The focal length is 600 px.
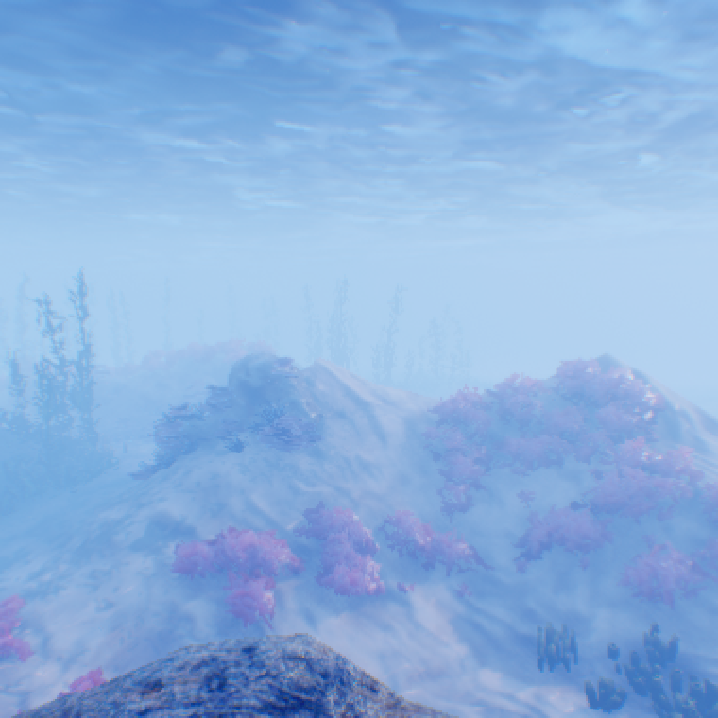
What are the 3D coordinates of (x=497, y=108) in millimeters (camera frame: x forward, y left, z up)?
(21688, -4601, 8096)

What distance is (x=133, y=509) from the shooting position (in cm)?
1578

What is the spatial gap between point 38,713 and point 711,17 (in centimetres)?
1849

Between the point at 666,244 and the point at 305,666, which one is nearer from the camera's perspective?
the point at 305,666

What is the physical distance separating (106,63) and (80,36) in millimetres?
1618

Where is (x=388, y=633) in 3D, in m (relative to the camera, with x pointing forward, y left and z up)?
(11.93, -0.61, -5.78)

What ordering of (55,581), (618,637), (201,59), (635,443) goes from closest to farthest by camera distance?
(618,637)
(55,581)
(635,443)
(201,59)

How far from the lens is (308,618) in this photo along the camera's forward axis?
11759 mm

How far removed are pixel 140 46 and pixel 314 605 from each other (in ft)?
47.6

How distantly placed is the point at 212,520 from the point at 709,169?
2899 cm

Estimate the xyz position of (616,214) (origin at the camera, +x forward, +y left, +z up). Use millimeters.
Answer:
(44809, -18110, 9738)

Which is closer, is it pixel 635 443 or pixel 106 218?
pixel 635 443

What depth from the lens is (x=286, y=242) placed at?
62.4m

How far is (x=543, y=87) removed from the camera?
19.8m

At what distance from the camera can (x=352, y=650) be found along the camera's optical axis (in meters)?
11.2

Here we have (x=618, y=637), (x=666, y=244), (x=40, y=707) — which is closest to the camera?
(x=40, y=707)

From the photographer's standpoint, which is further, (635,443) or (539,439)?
(539,439)

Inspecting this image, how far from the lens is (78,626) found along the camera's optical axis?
1158 centimetres

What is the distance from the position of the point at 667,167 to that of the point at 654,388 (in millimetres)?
15959

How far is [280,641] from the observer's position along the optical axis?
4672mm

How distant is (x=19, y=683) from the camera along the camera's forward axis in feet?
31.8

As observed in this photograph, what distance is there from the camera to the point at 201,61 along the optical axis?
57.8 ft

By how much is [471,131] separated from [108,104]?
12.8m
